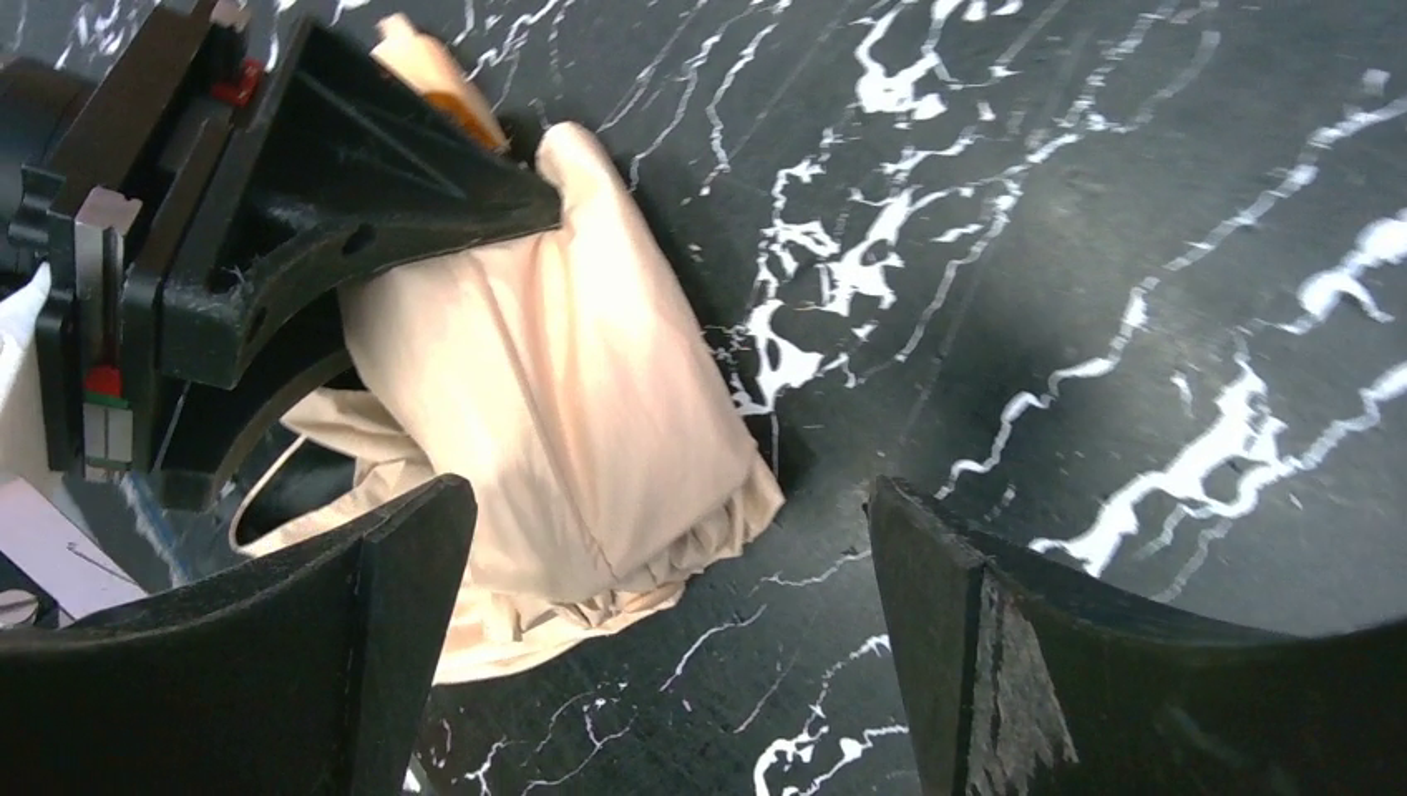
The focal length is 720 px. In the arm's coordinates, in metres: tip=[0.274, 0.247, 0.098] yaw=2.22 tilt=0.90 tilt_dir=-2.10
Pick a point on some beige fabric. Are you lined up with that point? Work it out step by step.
Beige fabric: at (535, 360)
Where the gripper would land if lowered straight down: (726, 469)
Gap right in the picture ≈ -0.041 m
Gap up in the picture ≈ 0.026 m
Picture right, in the arm's axes = (cos(yaw), sin(yaw)) = (cos(2.22), sin(2.22)) = (-0.605, 0.797)
Picture up, in the arm's axes = (-sin(yaw), cos(yaw)) = (-0.797, -0.605)
Move = gap right × picture right + gap up × picture up = -0.041 × (-0.605, 0.797) + 0.026 × (-0.797, -0.605) = (0.004, -0.048) m
New position = tip + move = (0.274, 0.247) + (0.004, -0.048) = (0.278, 0.199) m
Distance to move = √(0.004² + (-0.048)²) = 0.048 m
Lined up (within 0.02 m)? 0.048 ≥ 0.02, so no
